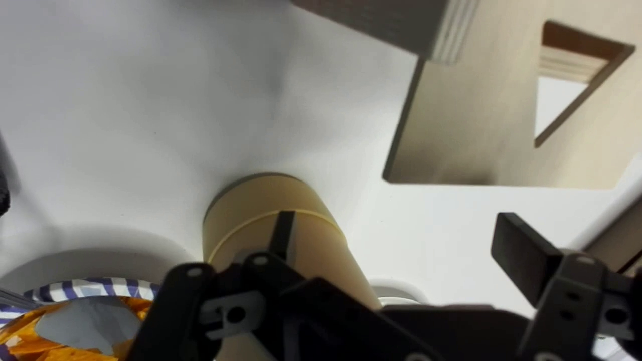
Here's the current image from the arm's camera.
**Question:** How far is the tan bottle near (x=324, y=250) from me, looking through this camera in mm? A rough figure will do. Reply in plain English.
**Answer:** The tan bottle near (x=324, y=250) lies at roughly 199 mm from the camera.

**Question:** What is the depth separation between the point at (x=256, y=328) and the point at (x=61, y=224), the farther of the two in mm? A rough figure will do. Reply in plain English.
**Answer:** From the viewpoint, the point at (x=61, y=224) is farther than the point at (x=256, y=328) by approximately 111 mm.

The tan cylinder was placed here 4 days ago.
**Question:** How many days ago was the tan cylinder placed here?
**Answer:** The tan cylinder was placed here 4 days ago.

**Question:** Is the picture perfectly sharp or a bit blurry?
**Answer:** A bit blurry

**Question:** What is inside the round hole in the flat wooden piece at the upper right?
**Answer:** The hole in the wooden piece is not round; it has straight sides and sharp corners, and a white surface shows through it.

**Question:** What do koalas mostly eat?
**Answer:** Eucalyptus leaves

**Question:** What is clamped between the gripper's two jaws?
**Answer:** Nothing, the jaws are apart

**Question:** Give me the range from the camera to the point at (x=555, y=289). [mm] A rough figure will do. Reply in plain English.
**Answer:** In camera coordinates, the point at (x=555, y=289) has a depth of 94 mm.

